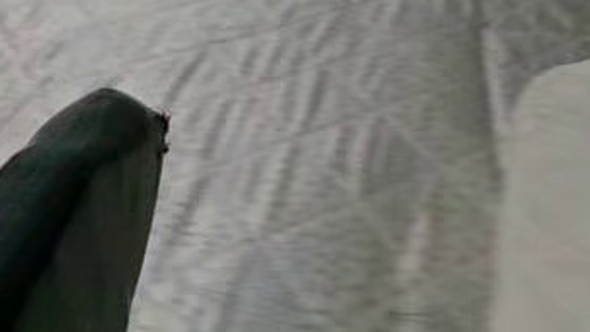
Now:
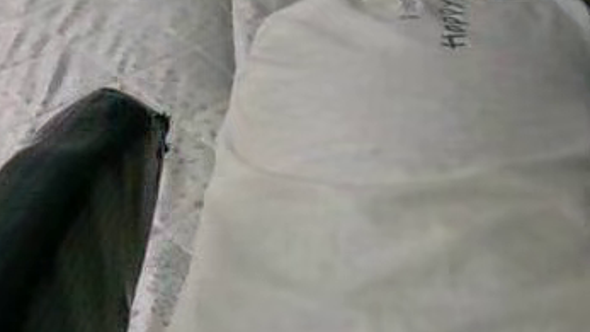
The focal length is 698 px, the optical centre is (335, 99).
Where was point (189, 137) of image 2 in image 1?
[450, 184]
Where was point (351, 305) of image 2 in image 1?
out of view
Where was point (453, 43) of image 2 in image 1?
out of view
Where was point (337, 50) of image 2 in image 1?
out of view
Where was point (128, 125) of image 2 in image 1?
on the gripper
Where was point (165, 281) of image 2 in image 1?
out of view
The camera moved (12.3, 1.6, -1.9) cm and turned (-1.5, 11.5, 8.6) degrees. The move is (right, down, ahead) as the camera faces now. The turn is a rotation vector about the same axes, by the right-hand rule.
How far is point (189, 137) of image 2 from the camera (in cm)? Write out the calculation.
In image 1: (450, 184)
Lens distortion: small
Corrected for the turn = (450, 184) rotated by (1.5, -11.5, -8.6) degrees = (319, 157)
Shift in x = 319 - 189 = 130 px
Pixels from centre = 319 - 335 = -16 px
Depth = (focal length * move right - pixels from centre * move ahead) / shift = (698 * 12.3 - (-16) * (-1.9)) / 130 = (8585.4 - 30.4) / 130 = 8555 / 130 = 65.8 cm
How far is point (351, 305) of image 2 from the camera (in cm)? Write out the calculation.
In image 1: out of view, so can't triangulate
Depth ≈ 34.1 cm
